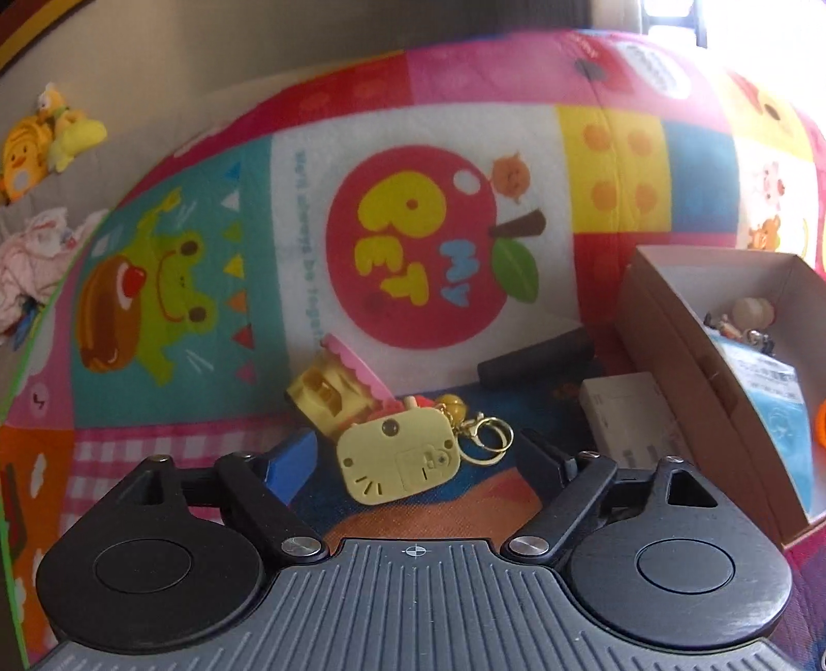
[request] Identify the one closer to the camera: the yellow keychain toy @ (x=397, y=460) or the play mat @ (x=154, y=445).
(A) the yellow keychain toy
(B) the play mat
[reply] A
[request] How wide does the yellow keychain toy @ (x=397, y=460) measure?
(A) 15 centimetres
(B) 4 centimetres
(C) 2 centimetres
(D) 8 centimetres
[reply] B
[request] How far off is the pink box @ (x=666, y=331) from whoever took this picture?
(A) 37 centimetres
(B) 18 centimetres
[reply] B
